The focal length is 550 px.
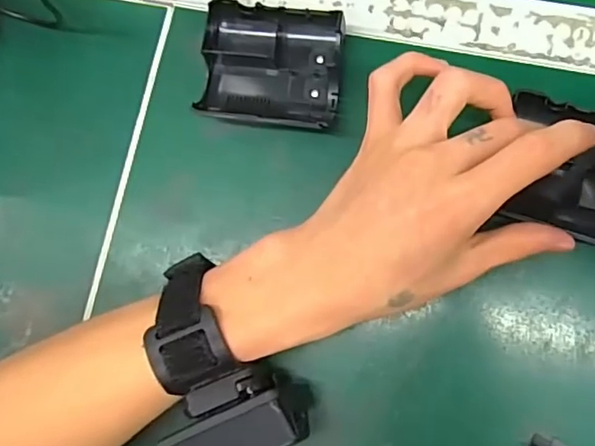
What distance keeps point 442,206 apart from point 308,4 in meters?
0.178

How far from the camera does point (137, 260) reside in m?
0.348

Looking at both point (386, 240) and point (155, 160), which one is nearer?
point (386, 240)

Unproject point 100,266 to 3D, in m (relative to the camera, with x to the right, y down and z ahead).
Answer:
(-0.112, 0.024, 0.353)

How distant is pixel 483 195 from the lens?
229mm

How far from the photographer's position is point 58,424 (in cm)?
28.6

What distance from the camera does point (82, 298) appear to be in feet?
1.150

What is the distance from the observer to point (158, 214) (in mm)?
351

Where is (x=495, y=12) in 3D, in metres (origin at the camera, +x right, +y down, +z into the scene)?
(0.119, -0.127, 0.312)

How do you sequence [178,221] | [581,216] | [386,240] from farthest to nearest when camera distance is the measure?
[178,221], [581,216], [386,240]

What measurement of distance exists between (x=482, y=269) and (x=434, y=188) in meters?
0.059

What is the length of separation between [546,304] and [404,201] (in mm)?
116

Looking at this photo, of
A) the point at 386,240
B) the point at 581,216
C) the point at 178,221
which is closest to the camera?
the point at 386,240

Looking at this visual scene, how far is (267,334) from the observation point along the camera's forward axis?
272 mm

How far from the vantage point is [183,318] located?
0.275 metres

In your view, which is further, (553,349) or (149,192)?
(149,192)

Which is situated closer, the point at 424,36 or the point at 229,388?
the point at 229,388

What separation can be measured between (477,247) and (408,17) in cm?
15.2

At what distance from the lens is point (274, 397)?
0.279 metres

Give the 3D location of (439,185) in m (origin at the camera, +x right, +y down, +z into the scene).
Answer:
(0.062, -0.016, 0.232)

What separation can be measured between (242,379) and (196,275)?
57mm

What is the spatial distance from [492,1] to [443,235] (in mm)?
168

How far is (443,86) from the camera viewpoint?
9.64 inches
